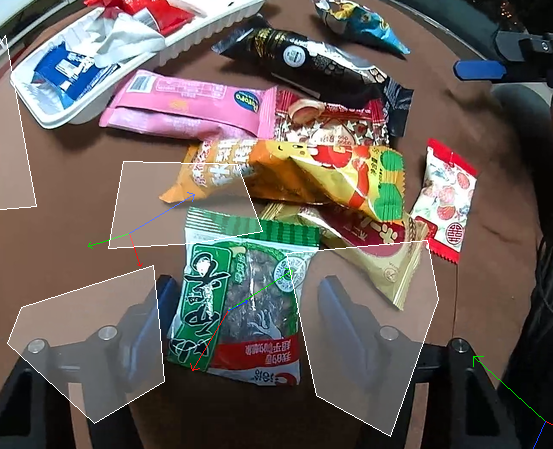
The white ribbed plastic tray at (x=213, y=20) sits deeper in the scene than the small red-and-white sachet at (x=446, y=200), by 39 millimetres.
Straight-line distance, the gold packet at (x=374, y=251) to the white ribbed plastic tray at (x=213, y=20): 226 millimetres.
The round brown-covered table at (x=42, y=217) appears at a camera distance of 142 millimetres.
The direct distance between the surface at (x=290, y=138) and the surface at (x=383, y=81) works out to 84 millimetres.
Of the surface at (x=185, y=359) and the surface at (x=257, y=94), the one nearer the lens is the surface at (x=185, y=359).
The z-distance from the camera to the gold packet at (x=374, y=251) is 124 millimetres.
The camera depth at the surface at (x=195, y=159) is 131 millimetres.
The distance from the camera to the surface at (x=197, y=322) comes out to 113 millimetres.
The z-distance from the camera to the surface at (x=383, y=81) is 154 millimetres.
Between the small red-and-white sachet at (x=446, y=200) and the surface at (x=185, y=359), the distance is 173 millimetres.
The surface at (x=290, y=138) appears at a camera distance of 144 millimetres.
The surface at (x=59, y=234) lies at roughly 139 millimetres from the camera.
